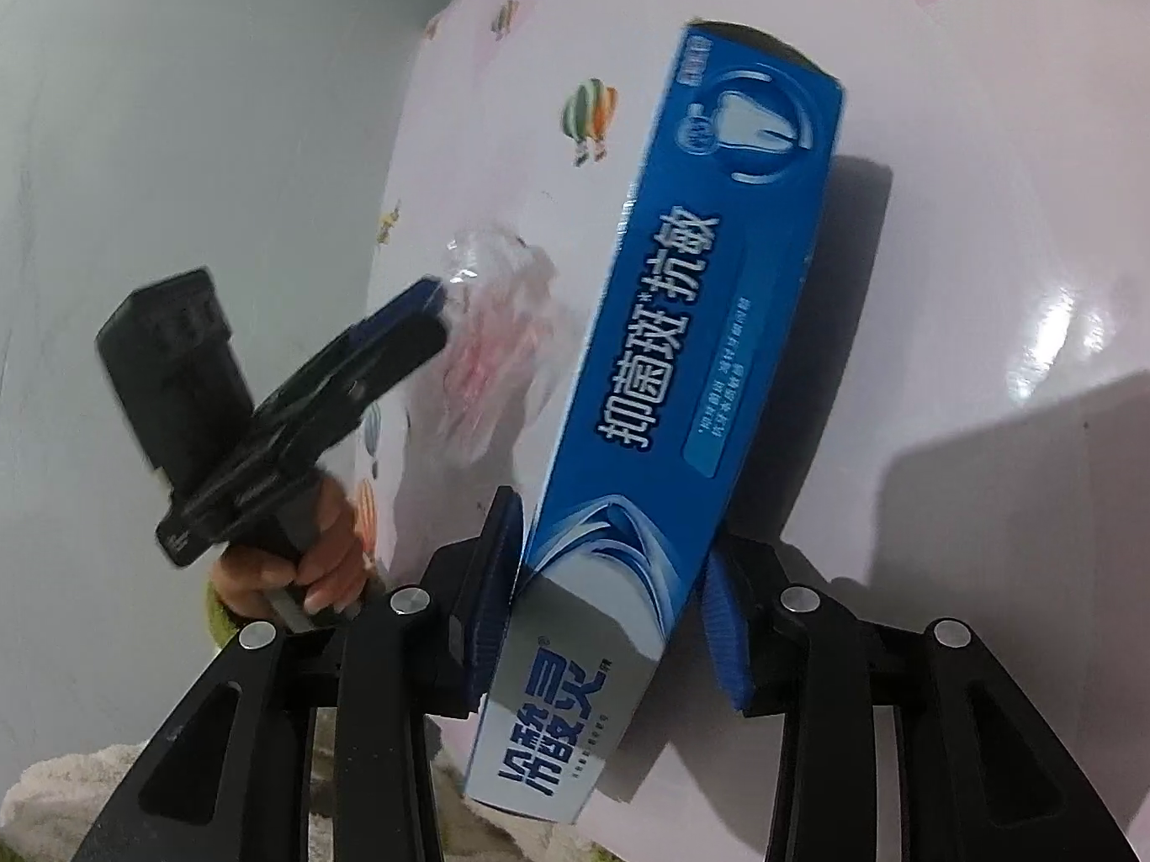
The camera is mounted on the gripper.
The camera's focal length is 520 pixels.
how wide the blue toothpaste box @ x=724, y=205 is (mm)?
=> 31
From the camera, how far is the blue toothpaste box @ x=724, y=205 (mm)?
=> 80
